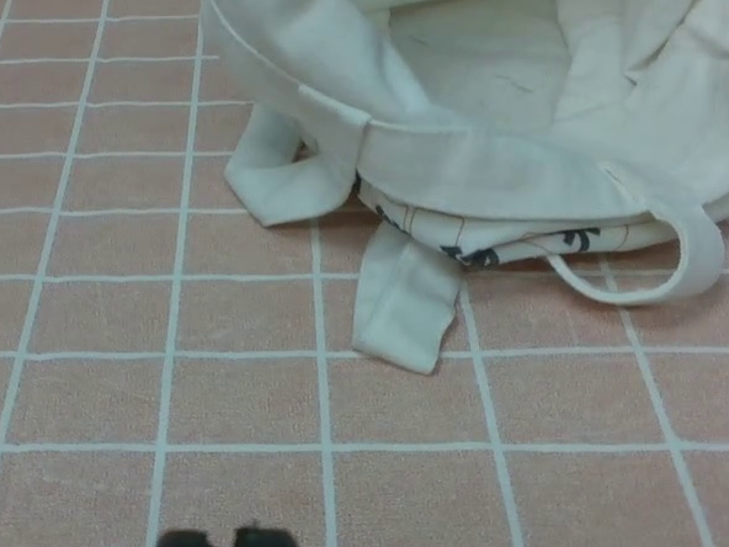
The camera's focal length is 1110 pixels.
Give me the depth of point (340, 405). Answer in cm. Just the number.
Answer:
32.1
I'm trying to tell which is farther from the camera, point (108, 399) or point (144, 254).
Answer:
point (144, 254)
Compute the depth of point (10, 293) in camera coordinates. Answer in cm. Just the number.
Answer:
35.1
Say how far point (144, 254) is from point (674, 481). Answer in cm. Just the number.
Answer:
17.9
